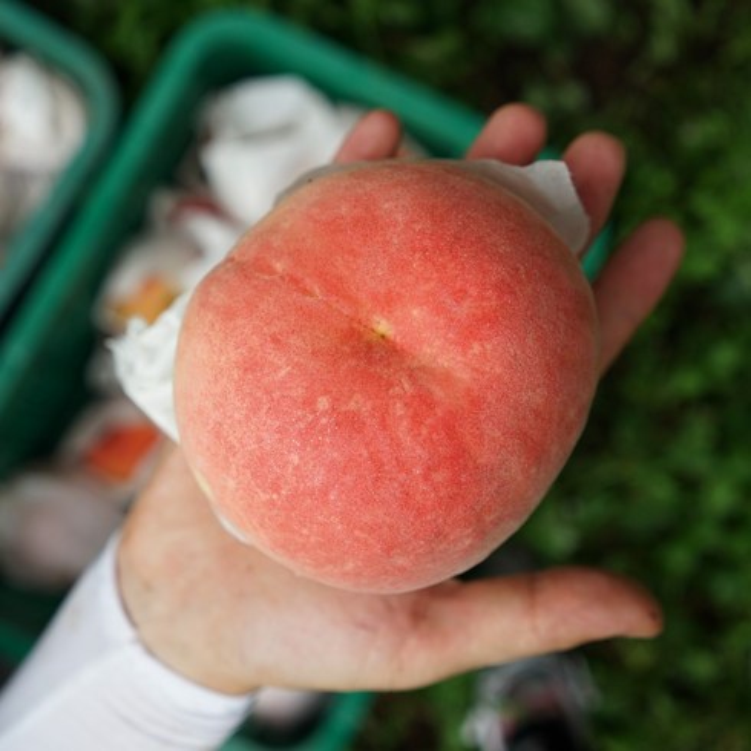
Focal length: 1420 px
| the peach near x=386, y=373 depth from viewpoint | 298mm |
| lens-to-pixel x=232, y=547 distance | 369mm |
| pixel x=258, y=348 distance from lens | 301mm |
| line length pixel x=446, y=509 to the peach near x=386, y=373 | 32mm |
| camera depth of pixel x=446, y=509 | 301mm |
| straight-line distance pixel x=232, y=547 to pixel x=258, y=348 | 85mm |
